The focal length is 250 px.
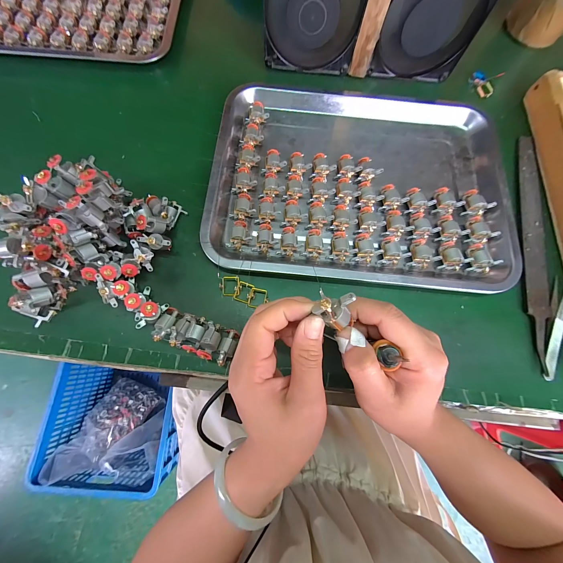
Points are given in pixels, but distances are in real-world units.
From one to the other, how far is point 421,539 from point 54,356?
1.185 ft

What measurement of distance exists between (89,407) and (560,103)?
129.1 cm

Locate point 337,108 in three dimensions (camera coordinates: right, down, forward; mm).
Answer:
(78, -238, 344)

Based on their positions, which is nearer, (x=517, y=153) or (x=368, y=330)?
(x=368, y=330)

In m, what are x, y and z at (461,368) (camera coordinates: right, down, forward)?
(0.185, 0.089, 0.256)

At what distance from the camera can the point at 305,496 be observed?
272mm

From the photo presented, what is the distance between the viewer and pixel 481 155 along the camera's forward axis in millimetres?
327

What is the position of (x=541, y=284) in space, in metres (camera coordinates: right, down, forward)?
(0.291, 0.003, 0.279)

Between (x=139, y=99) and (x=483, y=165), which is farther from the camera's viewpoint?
(x=139, y=99)

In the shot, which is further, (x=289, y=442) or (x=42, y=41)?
(x=42, y=41)

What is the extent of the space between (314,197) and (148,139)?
0.795ft

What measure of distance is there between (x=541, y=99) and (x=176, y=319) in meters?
0.540

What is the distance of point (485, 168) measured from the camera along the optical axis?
321 millimetres

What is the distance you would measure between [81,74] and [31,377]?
1147 millimetres

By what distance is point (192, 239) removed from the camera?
289 millimetres

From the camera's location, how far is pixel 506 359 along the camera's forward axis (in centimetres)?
26.2

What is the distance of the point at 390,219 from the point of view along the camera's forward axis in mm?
289

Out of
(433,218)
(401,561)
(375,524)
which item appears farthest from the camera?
(433,218)

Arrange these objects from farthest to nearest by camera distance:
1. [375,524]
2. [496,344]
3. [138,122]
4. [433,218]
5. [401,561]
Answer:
[138,122] > [433,218] > [496,344] > [375,524] > [401,561]

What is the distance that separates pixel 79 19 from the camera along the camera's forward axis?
1.191 ft

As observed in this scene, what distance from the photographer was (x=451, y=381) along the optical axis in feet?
0.828

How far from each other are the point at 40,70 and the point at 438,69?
0.557 meters

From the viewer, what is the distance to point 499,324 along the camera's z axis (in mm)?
271
